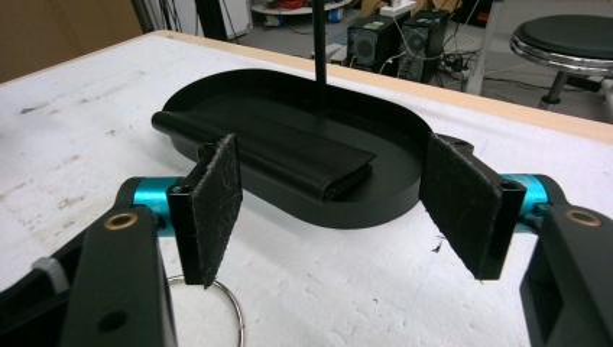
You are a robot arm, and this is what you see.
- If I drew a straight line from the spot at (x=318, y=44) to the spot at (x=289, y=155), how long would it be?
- 0.139 metres.
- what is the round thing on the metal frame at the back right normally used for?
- it's a stool, so it's normally used for sitting on.
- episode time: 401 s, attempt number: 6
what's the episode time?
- 401 s
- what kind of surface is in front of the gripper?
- it's a white tabletop with some scuffs and a light wood-coloured edge.
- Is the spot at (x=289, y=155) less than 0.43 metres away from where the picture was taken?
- Yes.
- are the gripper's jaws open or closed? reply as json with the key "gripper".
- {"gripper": "open"}
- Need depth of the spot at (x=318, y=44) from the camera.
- 0.308 metres.
